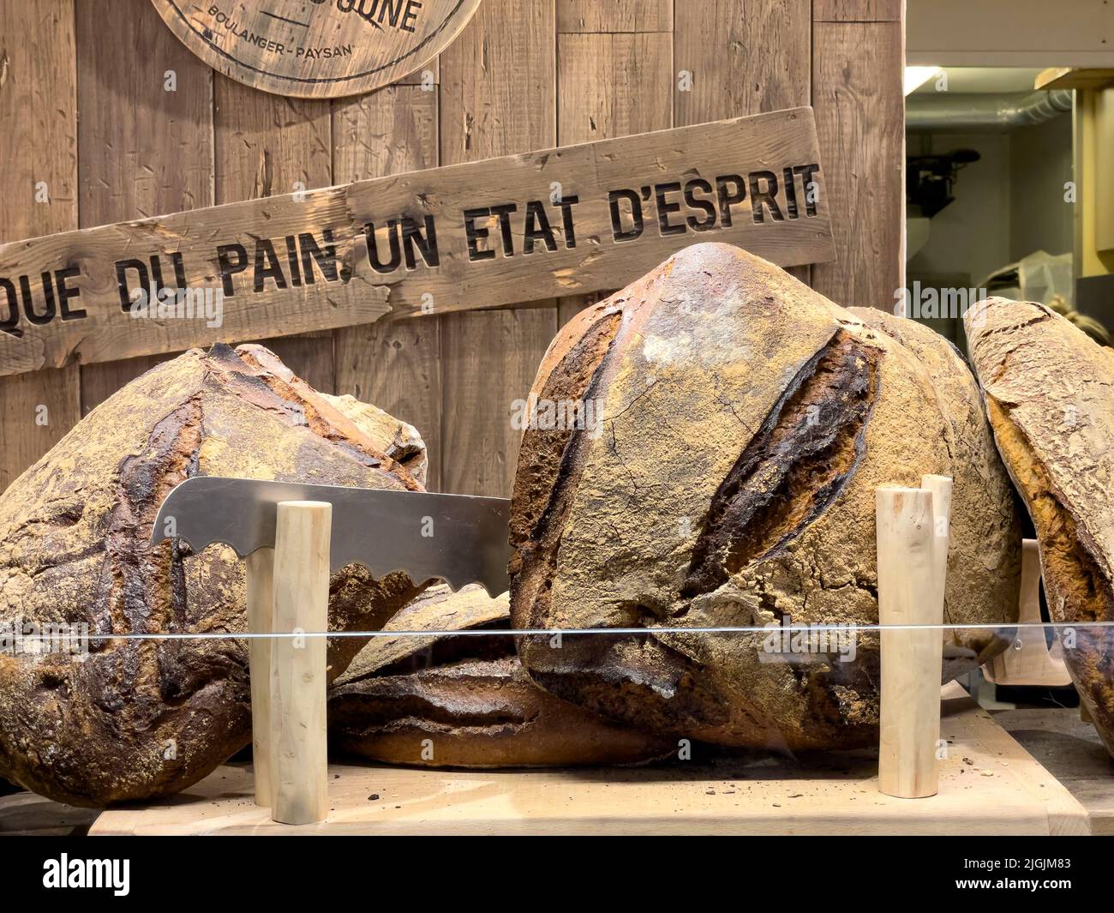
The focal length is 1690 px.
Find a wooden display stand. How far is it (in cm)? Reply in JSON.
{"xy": [679, 790], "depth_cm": 110.7}
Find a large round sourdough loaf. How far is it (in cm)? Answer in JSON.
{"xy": [743, 503], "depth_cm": 119.2}
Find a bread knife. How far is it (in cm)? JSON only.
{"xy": [355, 530], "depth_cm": 117.5}
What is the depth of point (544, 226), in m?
1.773
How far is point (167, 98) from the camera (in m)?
1.779
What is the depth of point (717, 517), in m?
1.191
